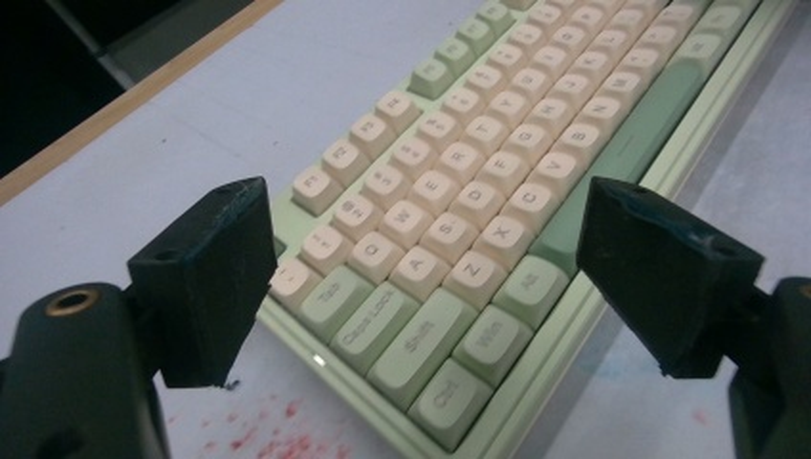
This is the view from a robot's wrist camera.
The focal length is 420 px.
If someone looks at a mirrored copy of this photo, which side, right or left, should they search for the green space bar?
left
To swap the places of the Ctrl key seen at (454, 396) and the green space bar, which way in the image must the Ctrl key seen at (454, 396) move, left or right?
right
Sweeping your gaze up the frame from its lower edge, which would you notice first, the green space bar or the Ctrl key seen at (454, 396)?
the Ctrl key
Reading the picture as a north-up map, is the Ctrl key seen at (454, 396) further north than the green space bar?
no
